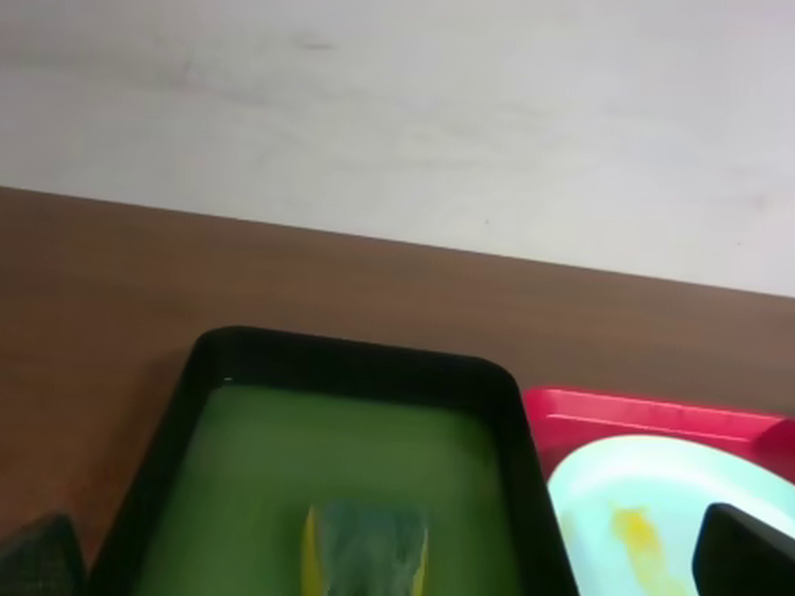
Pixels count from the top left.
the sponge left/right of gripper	left
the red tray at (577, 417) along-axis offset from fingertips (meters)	0.273
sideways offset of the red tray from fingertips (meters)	0.122 to the right
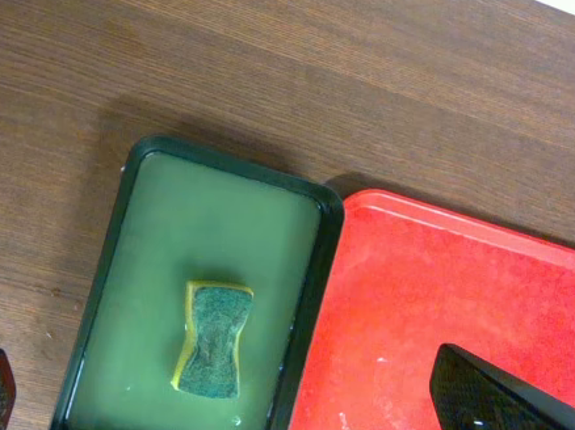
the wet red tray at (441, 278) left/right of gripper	right
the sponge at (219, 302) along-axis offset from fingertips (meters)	0.220
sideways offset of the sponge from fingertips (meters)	0.005 to the left
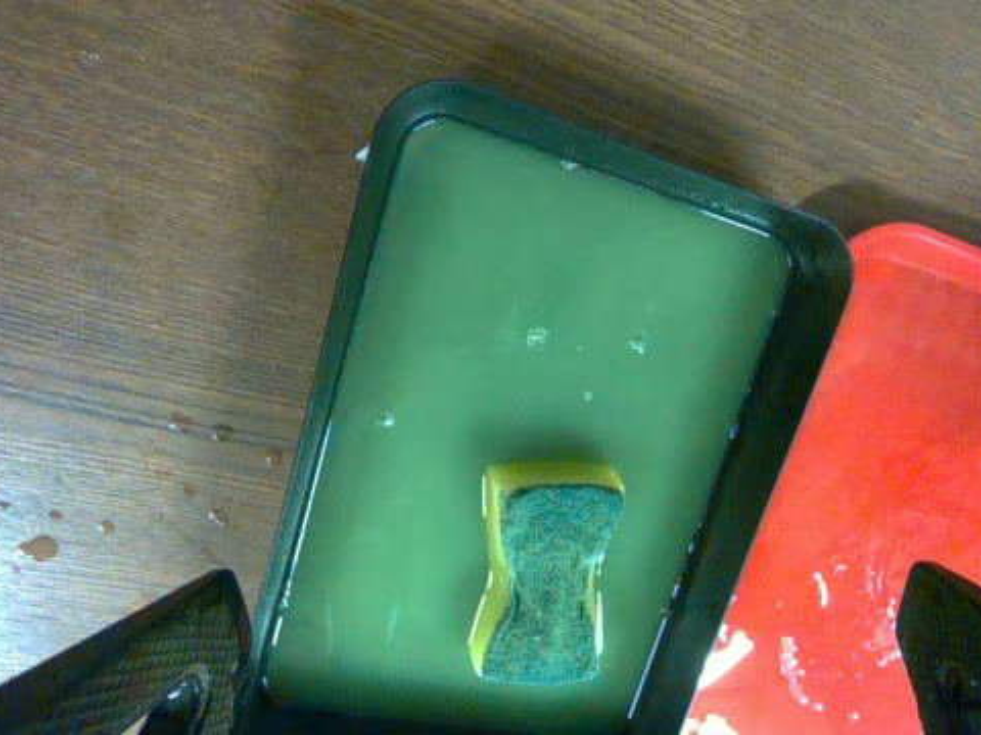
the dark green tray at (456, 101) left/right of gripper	left
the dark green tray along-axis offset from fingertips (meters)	0.180
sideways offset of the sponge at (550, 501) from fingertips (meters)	0.010 to the left
